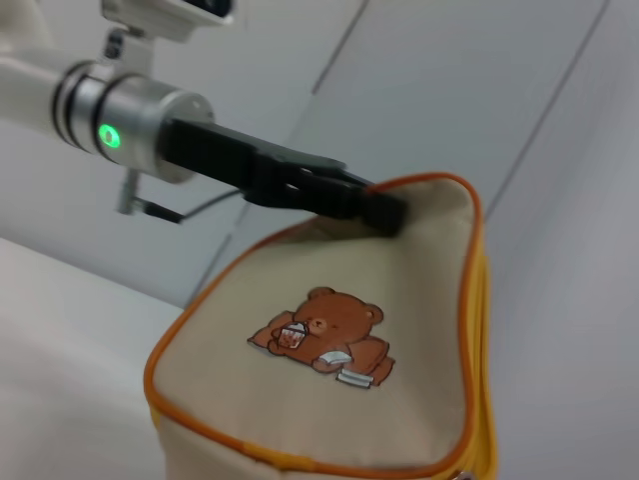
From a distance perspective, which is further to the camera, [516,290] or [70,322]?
[516,290]

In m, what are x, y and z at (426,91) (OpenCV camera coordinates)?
(0.140, -0.208, 0.845)

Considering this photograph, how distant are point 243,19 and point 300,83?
0.14m

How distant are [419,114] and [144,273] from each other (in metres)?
0.47

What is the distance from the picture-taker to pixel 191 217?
0.94m

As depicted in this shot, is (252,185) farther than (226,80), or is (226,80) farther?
(226,80)

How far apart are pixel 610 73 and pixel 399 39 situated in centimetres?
32.8

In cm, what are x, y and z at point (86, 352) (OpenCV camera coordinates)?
(-20.2, 9.3, 51.3)

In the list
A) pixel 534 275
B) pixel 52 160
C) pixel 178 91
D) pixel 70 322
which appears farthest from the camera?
pixel 52 160

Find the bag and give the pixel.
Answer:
(329, 401)

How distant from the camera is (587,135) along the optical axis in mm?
680

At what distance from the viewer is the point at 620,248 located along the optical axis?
61.5 centimetres

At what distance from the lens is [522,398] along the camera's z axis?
2.018ft

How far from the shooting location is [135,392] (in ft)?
1.58

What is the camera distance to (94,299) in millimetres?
708

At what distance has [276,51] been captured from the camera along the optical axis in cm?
93.9

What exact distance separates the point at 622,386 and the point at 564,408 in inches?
2.25

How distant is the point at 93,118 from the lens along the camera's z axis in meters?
0.34
